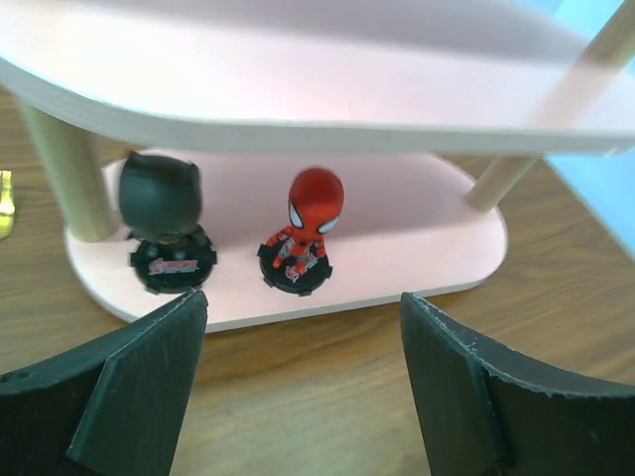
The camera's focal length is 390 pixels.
Q1. Has the surface at x=121, y=34 got more than 9 cm of space between it and the camera? Reply YES or NO.
A1. YES.

Q2. distance from the surface at x=123, y=155 to the surface at x=475, y=265?
A2. About 34.5 cm, straight-line.

Q3. How far does the camera sit from the surface at x=65, y=456?
A3. 6.7 cm from the camera.

Q4. Next: the surface at x=475, y=265 or the surface at x=30, y=389, which is closer to the camera?
A4. The nearer one is the surface at x=30, y=389.

Q5. Depth-wise, the surface at x=123, y=155 or the surface at x=14, y=302: which comes first?
A5. The nearer one is the surface at x=14, y=302.

